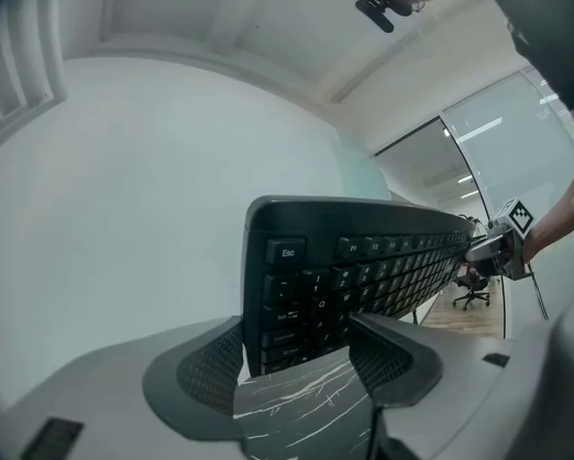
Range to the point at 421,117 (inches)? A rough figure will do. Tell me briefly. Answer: Relative to the camera, the point at 421,117 sits at a depth of 53 in.
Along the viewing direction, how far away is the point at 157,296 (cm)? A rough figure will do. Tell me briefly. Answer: Relative to the camera, the point at 157,296 sits at a depth of 48 cm.
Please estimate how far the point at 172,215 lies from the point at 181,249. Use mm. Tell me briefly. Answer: As the crow flies, the point at 172,215 to the point at 181,249 is 142 mm.
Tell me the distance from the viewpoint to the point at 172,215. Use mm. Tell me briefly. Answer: The point at 172,215 sits 591 mm from the camera.
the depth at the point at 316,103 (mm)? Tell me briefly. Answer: The z-distance from the camera to the point at 316,103 is 1956 mm.
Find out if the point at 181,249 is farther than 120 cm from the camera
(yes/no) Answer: No
